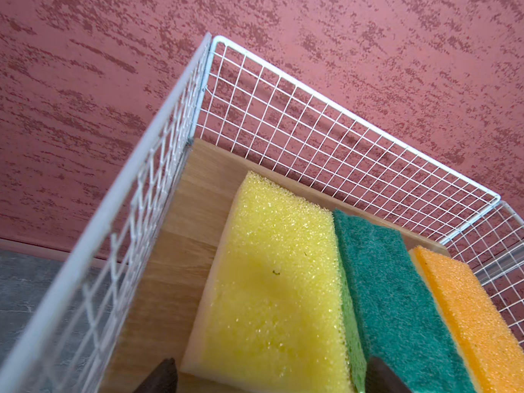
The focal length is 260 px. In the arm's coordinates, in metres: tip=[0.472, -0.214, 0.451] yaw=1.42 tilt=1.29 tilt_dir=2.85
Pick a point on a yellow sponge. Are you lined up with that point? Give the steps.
Yellow sponge: pixel (264, 284)
Spot straight below the gripper: (263, 378)
Error right in the picture ≈ -0.002 m
Error up in the picture ≈ 0.037 m
Picture right, in the arm's axes = (cos(yaw), sin(yaw)) = (cos(1.42), sin(1.42)) = (0.150, 0.989)
Picture up, in the arm's axes = (-sin(yaw), cos(yaw)) = (-0.989, 0.150)
Move = error right × picture right + error up × picture up = -0.002 × (0.150, 0.989) + 0.037 × (-0.989, 0.150) = (-0.037, 0.004) m
Goal = tip + move = (0.472, -0.214) + (-0.037, 0.004) = (0.435, -0.210) m
Distance to move = √((-0.037)² + 0.004²) = 0.037 m
Lined up (within 0.02 m)? 0.037 ≥ 0.02, so no
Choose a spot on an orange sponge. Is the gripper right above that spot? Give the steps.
Orange sponge: pixel (474, 328)
Spot straight below the gripper: (263, 378)
Error right in the picture ≈ 0.163 m
Error up in the picture ≈ 0.050 m
Picture right, in the arm's axes = (cos(yaw), sin(yaw)) = (cos(1.42), sin(1.42)) = (0.150, 0.989)
Picture up, in the arm's axes = (-sin(yaw), cos(yaw)) = (-0.989, 0.150)
Move = error right × picture right + error up × picture up = 0.163 × (0.150, 0.989) + 0.050 × (-0.989, 0.150) = (-0.025, 0.169) m
Goal = tip + move = (0.472, -0.214) + (-0.025, 0.169) = (0.447, -0.045) m
Distance to move = √((-0.025)² + 0.169²) = 0.171 m
Lined up (within 0.02 m)? 0.171 ≥ 0.02, so no
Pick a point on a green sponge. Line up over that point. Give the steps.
Green sponge: pixel (394, 300)
Spot straight below the gripper: (263, 378)
Error right in the picture ≈ 0.088 m
Error up in the picture ≈ 0.052 m
Picture right, in the arm's axes = (cos(yaw), sin(yaw)) = (cos(1.42), sin(1.42)) = (0.150, 0.989)
Picture up, in the arm's axes = (-sin(yaw), cos(yaw)) = (-0.989, 0.150)
Move = error right × picture right + error up × picture up = 0.088 × (0.150, 0.989) + 0.052 × (-0.989, 0.150) = (-0.038, 0.095) m
Goal = tip + move = (0.472, -0.214) + (-0.038, 0.095) = (0.434, -0.119) m
Distance to move = √((-0.038)² + 0.095²) = 0.102 m
Lined up before moving (within 0.02 m)? 0.102 ≥ 0.02, so no
